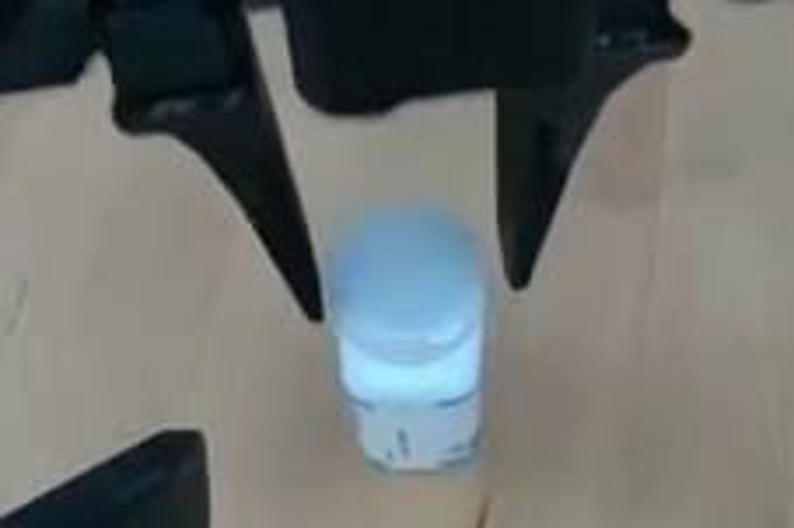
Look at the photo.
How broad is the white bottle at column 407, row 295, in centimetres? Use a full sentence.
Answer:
The white bottle at column 407, row 295 is roughly 3.7 centimetres across.
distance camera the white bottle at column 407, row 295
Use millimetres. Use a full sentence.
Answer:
The distance between the lens and the white bottle at column 407, row 295 is 279 millimetres.
